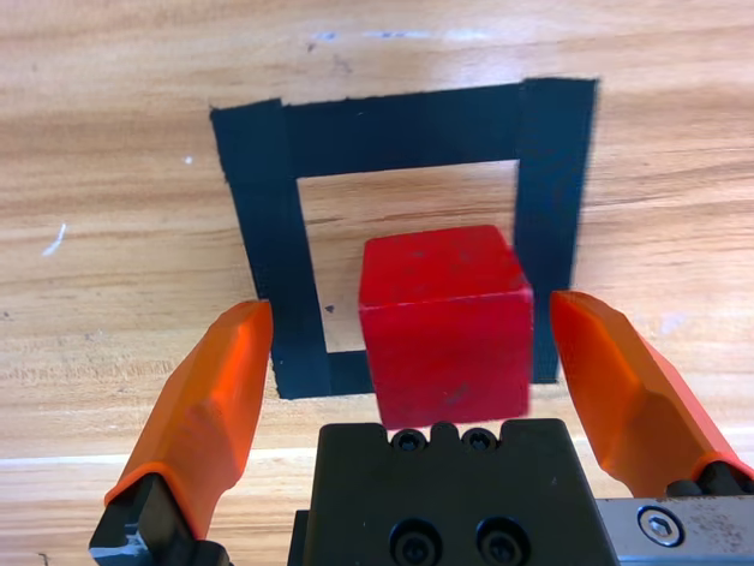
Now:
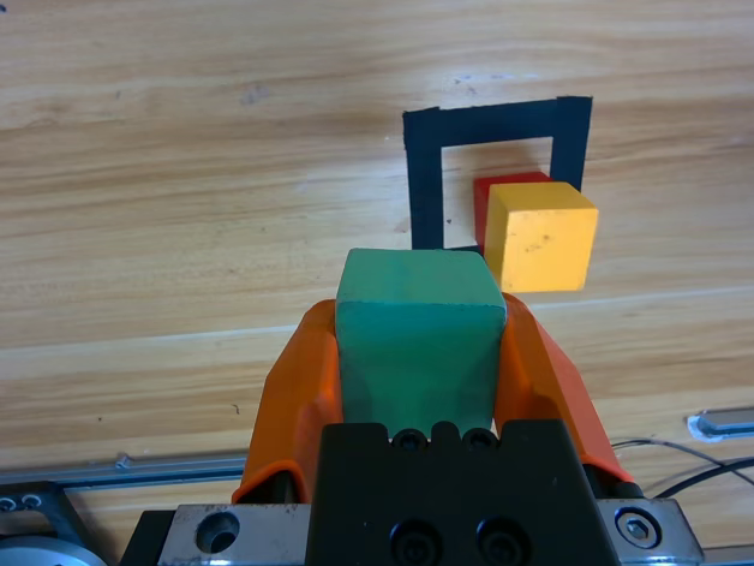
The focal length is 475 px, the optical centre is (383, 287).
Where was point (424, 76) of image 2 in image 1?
[240, 34]
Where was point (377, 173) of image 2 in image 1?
[184, 225]
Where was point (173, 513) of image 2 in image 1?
on the gripper
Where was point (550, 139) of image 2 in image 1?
[513, 166]
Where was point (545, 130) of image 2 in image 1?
[502, 147]
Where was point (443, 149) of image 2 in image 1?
[300, 182]
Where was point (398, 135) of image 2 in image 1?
[207, 154]
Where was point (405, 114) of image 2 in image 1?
[214, 114]
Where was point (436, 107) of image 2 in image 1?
[274, 100]
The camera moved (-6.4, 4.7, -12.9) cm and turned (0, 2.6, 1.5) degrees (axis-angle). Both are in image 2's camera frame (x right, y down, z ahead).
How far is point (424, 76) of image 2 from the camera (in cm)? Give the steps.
Same point in image 1: (240, 34)
Lens distortion: small
Corrected for the turn = (240, 34) rotated by (0, -2.6, -1.5) degrees = (209, 34)
Shift in x = 209 - 424 = -215 px
Pixels from centre = 209 - 383 = -174 px
Depth = (focal length * move right - pixels from centre * move ahead) / shift = (475 * (-6.4) - (-174) * (-12.9)) / (-215) = (-3040 - 2244.6) / (-215) = -5284.6 / (-215) = 24.6 cm
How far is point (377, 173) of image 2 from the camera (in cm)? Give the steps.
Same point in image 1: (184, 225)
Lens distortion: small
Corrected for the turn = (184, 225) rotated by (0, -2.6, -1.5) degrees = (157, 229)
Shift in x = 157 - 377 = -220 px
Pixels from centre = 157 - 383 = -226 px
Depth = (focal length * move right - pixels from centre * move ahead) / shift = (475 * (-6.4) - (-226) * (-12.9)) / (-220) = (-3040 - 2915.4) / (-220) = -5955.4 / (-220) = 27.1 cm
